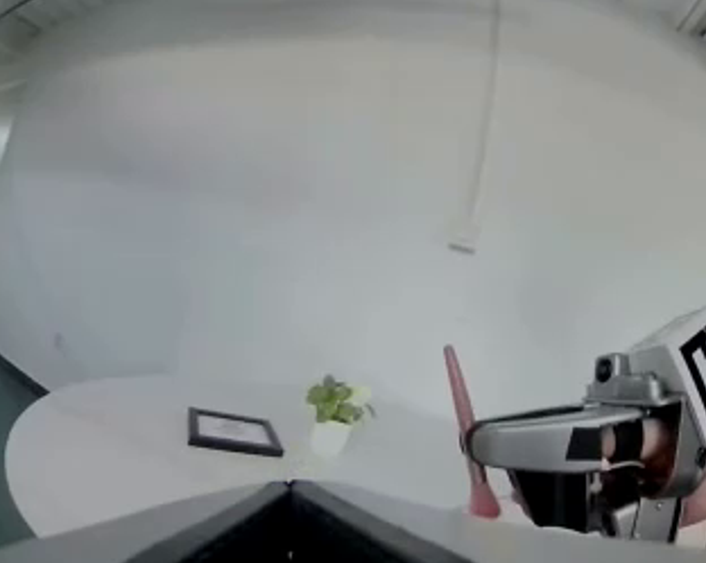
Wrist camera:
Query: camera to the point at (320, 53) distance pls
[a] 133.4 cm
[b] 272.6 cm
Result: a
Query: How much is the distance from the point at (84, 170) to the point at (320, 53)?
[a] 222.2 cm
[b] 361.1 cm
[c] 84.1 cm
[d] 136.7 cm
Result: d
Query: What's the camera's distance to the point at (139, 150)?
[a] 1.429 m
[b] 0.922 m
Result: a
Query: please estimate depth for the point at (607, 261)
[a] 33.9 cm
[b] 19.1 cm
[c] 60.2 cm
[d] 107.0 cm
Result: d
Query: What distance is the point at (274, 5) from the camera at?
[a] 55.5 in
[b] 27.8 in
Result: a
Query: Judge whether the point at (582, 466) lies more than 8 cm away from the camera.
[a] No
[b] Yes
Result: b
